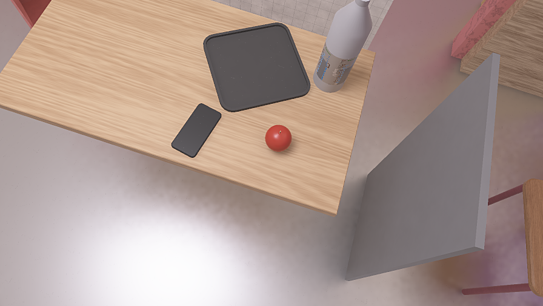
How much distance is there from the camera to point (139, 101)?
39.21 inches

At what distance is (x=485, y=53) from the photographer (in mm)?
2060

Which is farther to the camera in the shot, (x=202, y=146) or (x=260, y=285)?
(x=260, y=285)

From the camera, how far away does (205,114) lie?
0.992 metres

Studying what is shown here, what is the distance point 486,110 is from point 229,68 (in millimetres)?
663

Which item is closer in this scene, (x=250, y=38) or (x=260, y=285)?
(x=250, y=38)

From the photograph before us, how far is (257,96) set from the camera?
1033 mm

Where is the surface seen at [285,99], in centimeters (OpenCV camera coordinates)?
(3.8, -14.2, 103.6)

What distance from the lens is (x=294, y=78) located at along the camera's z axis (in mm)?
1066

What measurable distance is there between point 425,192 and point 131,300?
1.247 m

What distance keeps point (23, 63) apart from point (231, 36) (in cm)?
54.5

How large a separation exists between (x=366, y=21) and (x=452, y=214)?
511 mm

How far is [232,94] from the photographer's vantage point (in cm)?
102.8

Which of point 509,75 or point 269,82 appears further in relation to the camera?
point 509,75

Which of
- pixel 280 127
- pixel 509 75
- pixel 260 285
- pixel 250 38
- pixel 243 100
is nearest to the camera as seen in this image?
pixel 280 127

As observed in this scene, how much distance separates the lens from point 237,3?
55.20 inches

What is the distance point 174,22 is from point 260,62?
0.272 m

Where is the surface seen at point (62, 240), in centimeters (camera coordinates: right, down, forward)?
(-90.6, 37.7, 168.1)

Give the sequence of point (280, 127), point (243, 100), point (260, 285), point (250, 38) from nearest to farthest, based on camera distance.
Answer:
point (280, 127) → point (243, 100) → point (250, 38) → point (260, 285)

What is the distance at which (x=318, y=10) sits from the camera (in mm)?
1315

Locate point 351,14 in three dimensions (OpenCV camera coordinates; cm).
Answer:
(16.9, -29.3, 82.2)

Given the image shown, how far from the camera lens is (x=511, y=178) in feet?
6.604

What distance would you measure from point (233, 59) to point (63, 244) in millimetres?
1192
